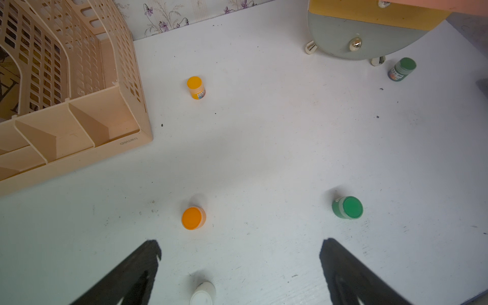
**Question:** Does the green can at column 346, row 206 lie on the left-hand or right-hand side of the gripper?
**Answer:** right

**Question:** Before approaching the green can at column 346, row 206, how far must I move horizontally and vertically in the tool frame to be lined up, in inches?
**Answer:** 6.6 right, 4.3 down

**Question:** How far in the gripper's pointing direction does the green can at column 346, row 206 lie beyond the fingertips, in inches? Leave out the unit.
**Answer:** 5.7

